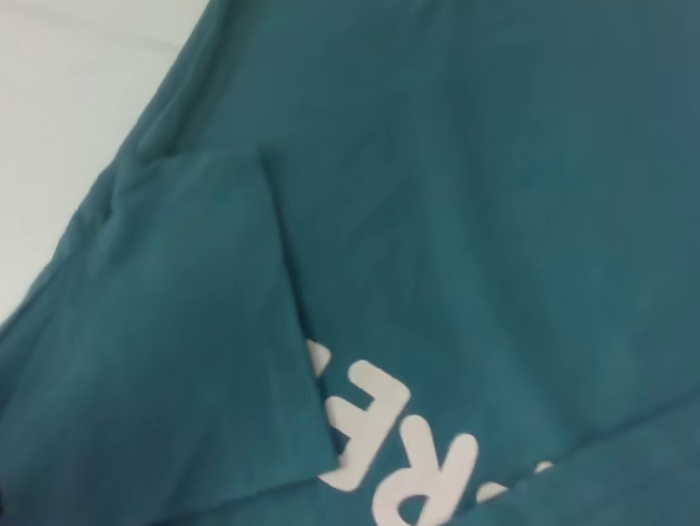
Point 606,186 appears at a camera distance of 36 cm.
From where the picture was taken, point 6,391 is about 37 cm away.
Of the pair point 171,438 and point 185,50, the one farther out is point 185,50.
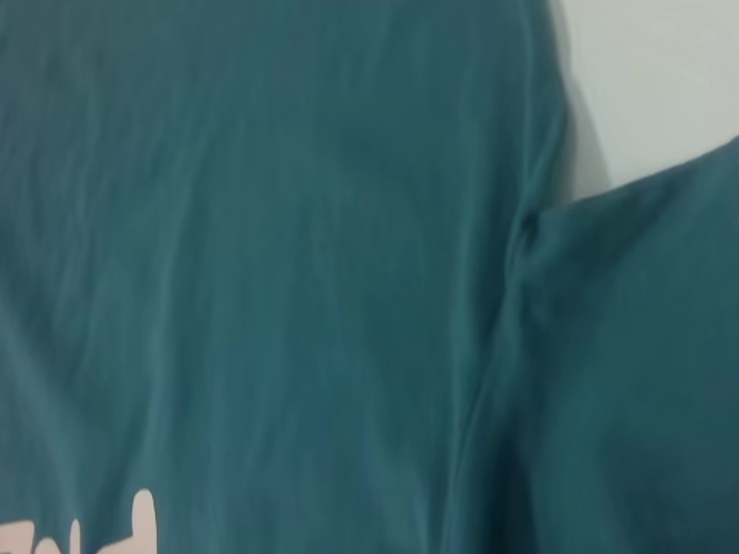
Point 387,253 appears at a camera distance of 31 cm.
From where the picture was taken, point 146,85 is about 45 cm away.
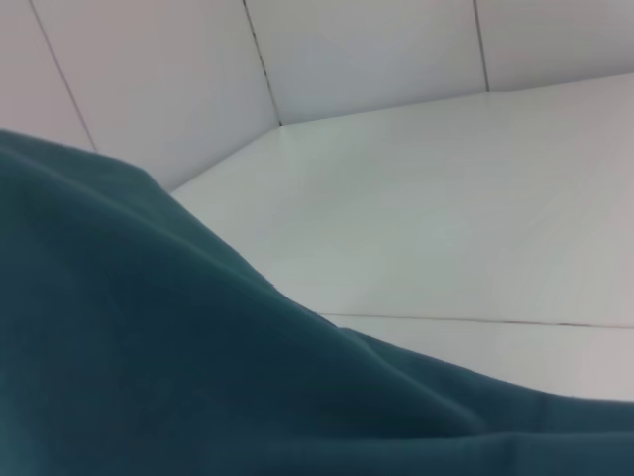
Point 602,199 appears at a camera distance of 48 cm.
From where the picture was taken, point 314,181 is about 75 cm away.
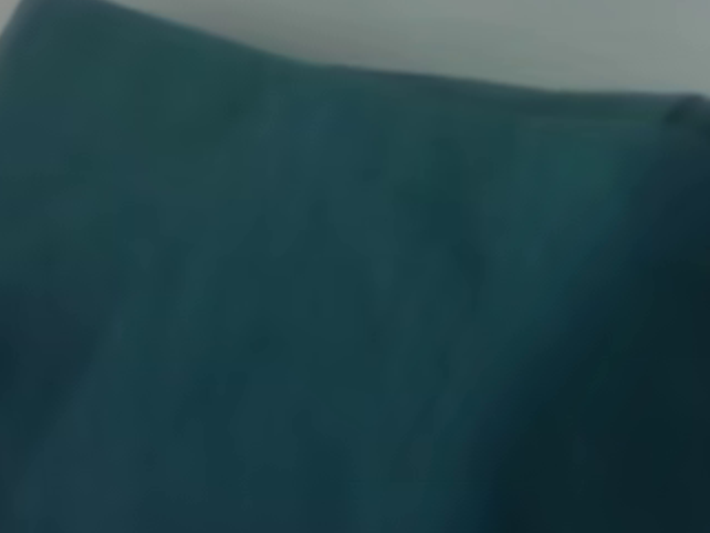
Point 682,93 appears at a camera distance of 30 cm.
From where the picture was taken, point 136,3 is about 39 cm away.
